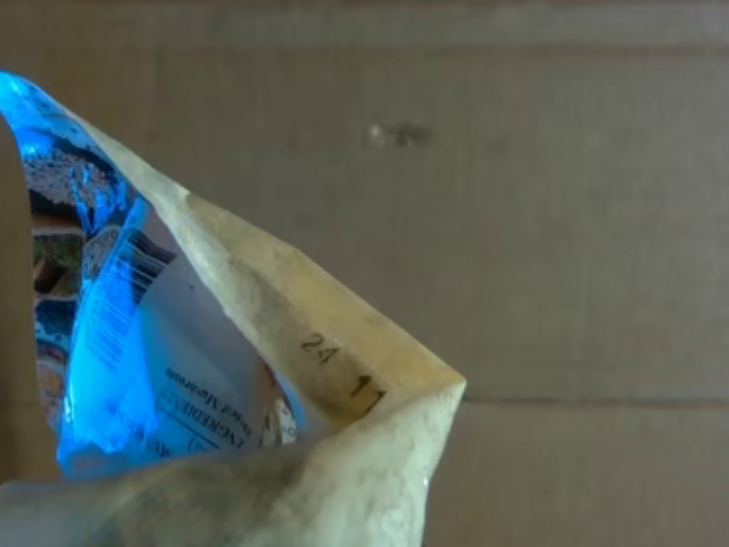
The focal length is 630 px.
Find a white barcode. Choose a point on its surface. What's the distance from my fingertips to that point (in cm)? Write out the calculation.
Where the fingertips would meet: at (307, 540), depth ≈ 9.5 cm
White barcode: at (140, 261), depth ≈ 10.2 cm
Forward = object depth - fingertip depth = 10.2 - 9.5 = 0.7 cm
Right of the fingertips ≈ -2.7 cm
Down from the fingertips ≈ -4.2 cm
Straight-line distance = √(forward² + right² + down²) = √(0.7² + (-2.7)² + (-4.2)²) = 5.0 cm
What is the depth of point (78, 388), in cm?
11.0
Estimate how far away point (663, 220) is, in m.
0.232
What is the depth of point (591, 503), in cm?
24.7
